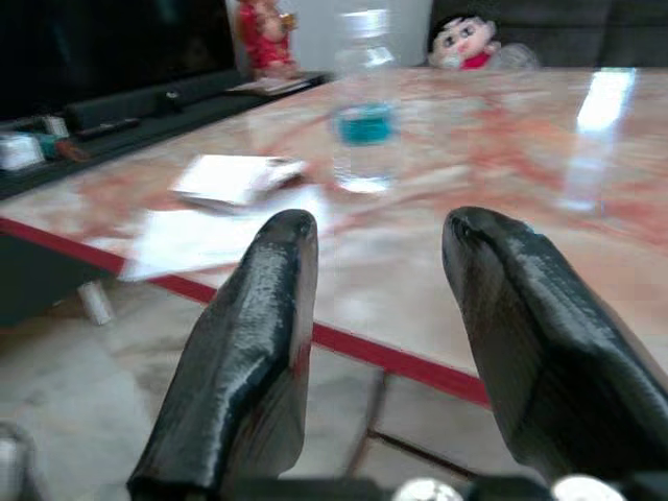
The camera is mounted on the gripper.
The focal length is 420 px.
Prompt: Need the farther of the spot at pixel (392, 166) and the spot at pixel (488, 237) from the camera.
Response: spot at pixel (392, 166)

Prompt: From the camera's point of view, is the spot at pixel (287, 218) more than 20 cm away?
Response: no

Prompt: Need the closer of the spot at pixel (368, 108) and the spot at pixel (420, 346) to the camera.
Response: spot at pixel (420, 346)

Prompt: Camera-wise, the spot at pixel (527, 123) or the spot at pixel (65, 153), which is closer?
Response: spot at pixel (527, 123)

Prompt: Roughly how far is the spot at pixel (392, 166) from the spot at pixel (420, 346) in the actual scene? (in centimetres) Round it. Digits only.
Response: 21

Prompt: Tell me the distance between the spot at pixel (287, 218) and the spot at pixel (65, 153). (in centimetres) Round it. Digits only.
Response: 115

